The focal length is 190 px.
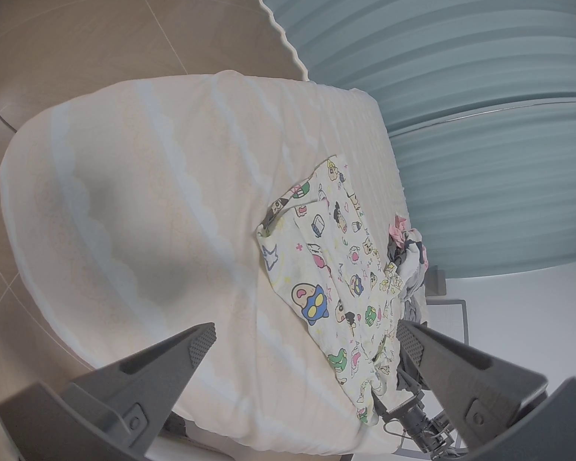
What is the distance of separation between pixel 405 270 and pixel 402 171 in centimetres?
108.1

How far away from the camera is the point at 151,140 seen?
0.125 m

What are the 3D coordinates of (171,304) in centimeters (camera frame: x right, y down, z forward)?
(-8.4, 5.2, 12.2)

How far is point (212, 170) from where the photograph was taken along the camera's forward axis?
0.540ft

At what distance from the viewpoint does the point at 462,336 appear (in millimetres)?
1162

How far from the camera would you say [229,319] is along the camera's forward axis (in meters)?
0.151

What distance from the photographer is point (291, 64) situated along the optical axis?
3.849ft

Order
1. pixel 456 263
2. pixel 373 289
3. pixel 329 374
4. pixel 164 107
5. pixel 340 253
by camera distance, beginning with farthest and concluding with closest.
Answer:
pixel 456 263 > pixel 373 289 > pixel 340 253 > pixel 329 374 > pixel 164 107

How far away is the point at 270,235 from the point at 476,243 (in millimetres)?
2089

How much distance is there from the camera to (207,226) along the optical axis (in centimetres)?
15.4

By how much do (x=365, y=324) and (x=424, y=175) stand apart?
141.1 centimetres

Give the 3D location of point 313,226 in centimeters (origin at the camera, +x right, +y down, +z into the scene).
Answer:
(3.4, -0.6, 25.4)

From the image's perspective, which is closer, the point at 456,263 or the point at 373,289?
the point at 373,289

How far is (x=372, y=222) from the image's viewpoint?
0.508 metres

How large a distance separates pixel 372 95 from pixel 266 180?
4.695 feet

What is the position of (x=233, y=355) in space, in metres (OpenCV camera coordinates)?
(-0.048, 0.107, 0.146)

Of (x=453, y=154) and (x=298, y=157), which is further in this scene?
(x=453, y=154)

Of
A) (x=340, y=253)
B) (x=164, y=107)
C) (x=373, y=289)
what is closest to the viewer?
(x=164, y=107)

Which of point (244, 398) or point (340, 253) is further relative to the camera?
point (340, 253)

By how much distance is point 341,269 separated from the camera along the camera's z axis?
30.4cm

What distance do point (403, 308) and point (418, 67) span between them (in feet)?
4.833

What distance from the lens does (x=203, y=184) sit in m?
0.157

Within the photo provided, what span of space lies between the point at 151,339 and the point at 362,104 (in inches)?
37.65
